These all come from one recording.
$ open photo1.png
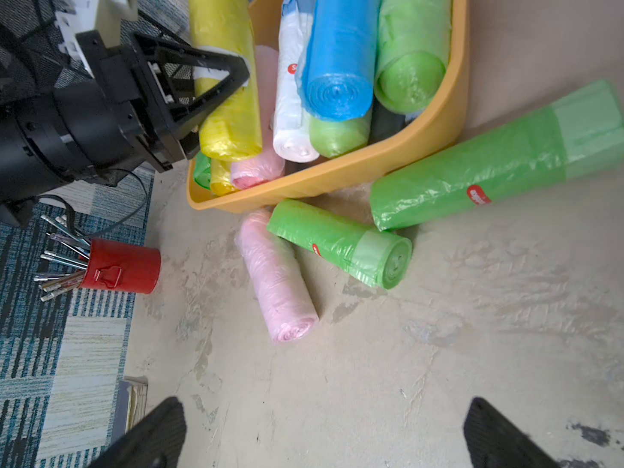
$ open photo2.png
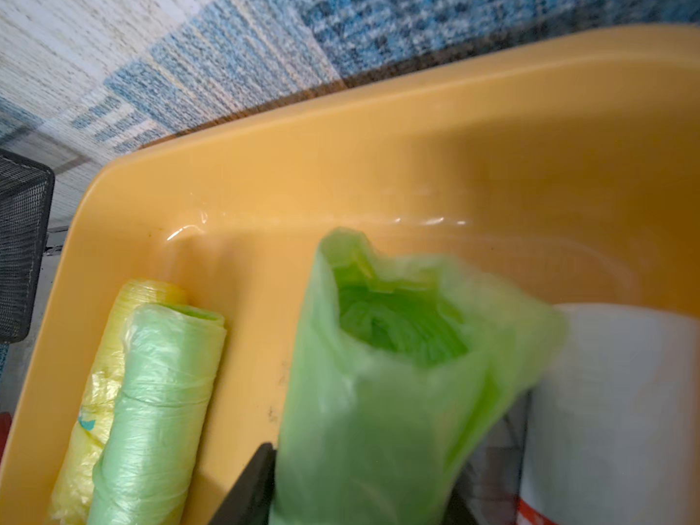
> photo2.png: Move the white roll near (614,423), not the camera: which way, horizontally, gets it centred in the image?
left
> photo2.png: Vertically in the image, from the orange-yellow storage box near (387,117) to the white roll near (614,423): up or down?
down
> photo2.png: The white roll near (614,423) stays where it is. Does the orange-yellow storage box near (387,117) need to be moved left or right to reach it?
right
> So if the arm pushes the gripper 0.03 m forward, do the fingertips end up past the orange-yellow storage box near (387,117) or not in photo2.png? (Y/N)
N
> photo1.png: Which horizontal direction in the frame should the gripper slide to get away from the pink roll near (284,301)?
right
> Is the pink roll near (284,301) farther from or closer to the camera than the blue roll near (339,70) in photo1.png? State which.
farther
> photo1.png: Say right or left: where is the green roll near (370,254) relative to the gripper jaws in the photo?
right
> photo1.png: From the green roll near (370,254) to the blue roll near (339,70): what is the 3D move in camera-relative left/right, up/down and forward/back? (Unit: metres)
left by 0.028 m; up by 0.102 m; back by 0.058 m
